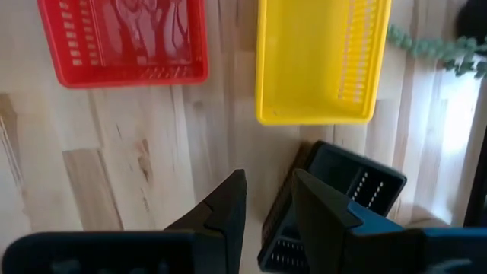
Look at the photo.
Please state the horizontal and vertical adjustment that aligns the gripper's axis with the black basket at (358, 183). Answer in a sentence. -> Move the gripper 12.9 cm to the right and 10.9 cm down.
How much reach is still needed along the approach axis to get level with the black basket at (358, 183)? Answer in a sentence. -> The approach depth from the fingertips to the black basket at (358, 183) is about 17.8 cm.
